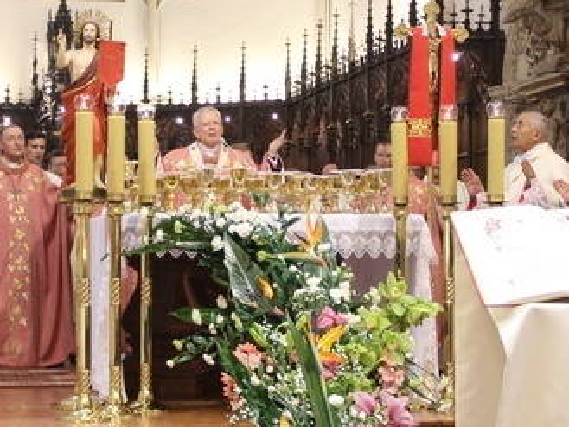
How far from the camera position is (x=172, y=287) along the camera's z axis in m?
6.48

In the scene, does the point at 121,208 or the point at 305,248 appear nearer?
the point at 305,248

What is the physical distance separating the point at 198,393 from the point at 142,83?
577 inches

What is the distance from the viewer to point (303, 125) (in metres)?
17.1

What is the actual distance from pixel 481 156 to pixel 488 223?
939 centimetres

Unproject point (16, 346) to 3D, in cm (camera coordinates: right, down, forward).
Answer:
(-180, 89, 857)

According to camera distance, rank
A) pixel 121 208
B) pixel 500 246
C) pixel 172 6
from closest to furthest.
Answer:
pixel 500 246
pixel 121 208
pixel 172 6

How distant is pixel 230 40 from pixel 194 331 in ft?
49.0

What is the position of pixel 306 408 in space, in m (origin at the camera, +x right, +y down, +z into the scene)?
(0.06, 0.50, 3.32)

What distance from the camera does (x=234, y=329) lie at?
3.82 m

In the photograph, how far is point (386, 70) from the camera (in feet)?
46.2

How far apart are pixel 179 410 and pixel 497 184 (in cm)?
185

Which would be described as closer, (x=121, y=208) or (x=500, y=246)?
(x=500, y=246)

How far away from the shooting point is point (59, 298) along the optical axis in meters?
8.62

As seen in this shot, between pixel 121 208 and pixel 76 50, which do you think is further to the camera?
pixel 76 50

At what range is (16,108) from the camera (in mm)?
18416

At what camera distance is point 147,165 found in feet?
19.3

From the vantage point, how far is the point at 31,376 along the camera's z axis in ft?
26.4

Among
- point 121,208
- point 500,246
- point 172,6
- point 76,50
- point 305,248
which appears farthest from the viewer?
point 172,6

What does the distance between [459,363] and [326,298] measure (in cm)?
49

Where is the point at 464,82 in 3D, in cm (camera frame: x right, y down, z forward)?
(173, -126, 1269)

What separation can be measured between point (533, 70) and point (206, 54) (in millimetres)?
10052

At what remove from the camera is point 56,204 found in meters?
8.84
